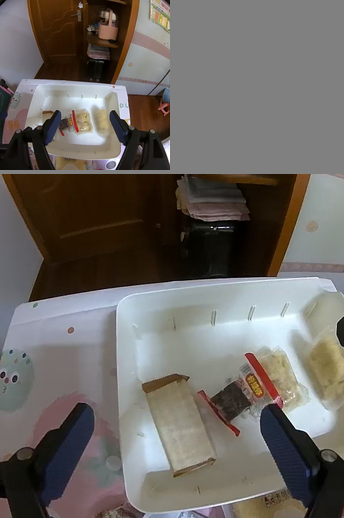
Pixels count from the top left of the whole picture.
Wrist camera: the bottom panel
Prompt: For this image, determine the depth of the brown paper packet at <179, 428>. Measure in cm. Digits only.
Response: 27.4

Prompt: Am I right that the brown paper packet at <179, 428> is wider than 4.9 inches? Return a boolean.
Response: False

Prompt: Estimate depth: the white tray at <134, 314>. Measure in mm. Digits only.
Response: 301

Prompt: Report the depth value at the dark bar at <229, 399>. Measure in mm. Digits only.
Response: 276

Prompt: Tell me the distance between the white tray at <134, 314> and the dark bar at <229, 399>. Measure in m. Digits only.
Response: 0.162

